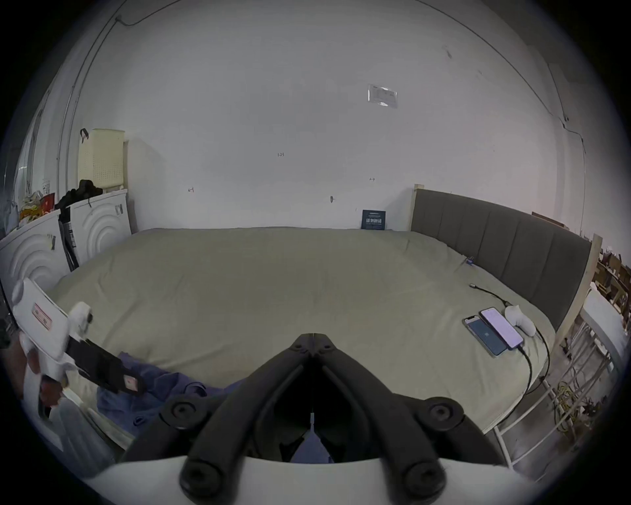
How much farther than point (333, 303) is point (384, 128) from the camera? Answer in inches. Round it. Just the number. 23
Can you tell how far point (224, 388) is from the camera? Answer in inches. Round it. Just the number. 9
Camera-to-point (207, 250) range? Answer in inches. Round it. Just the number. 29
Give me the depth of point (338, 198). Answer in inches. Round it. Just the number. 47
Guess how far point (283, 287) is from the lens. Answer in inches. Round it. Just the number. 20
